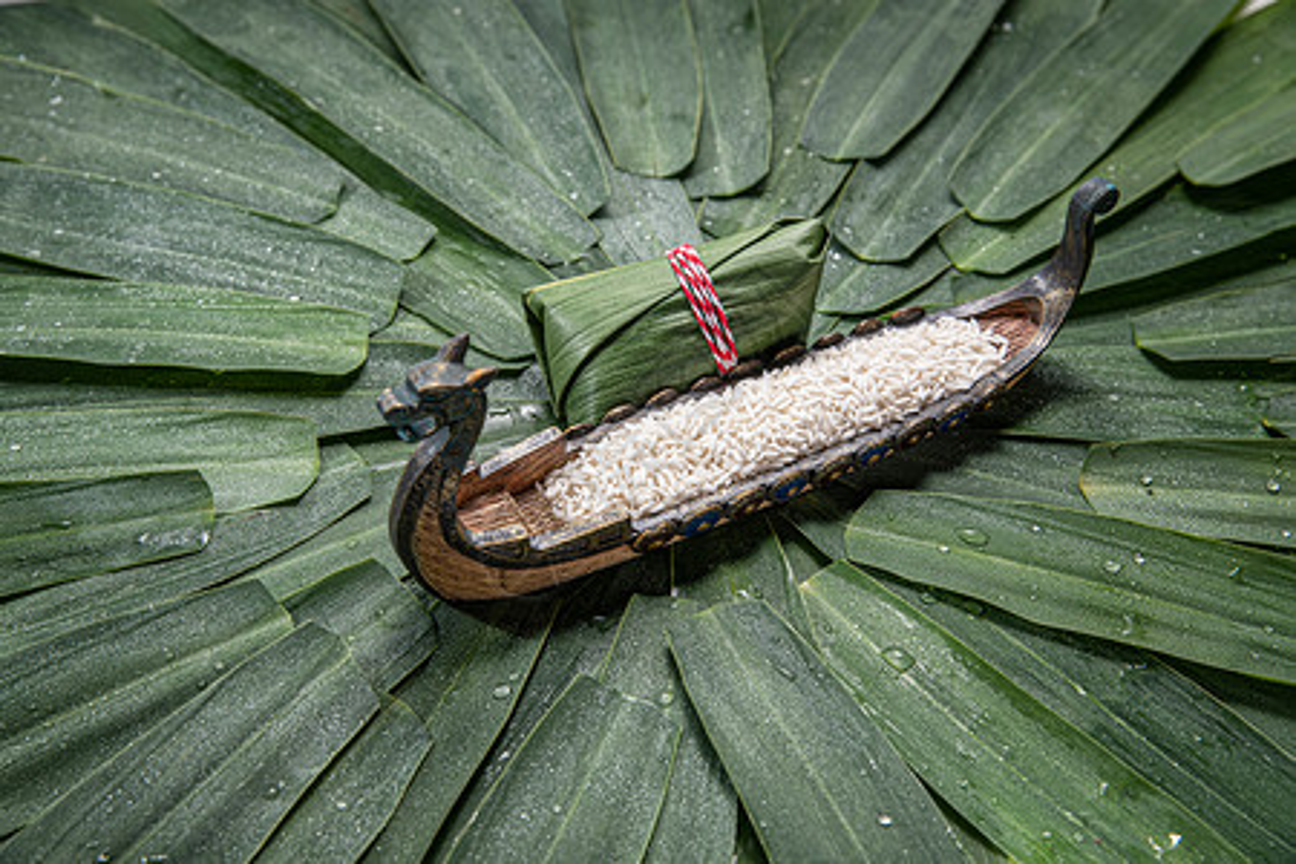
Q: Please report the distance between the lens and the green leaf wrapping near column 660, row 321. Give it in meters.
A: 0.474
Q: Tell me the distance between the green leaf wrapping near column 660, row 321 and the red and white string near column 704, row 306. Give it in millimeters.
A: 16
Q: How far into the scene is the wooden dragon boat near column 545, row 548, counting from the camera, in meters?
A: 0.418
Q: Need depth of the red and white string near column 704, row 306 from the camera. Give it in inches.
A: 18.6
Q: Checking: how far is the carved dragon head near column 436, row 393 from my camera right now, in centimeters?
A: 38.1
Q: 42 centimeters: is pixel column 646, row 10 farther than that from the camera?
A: yes
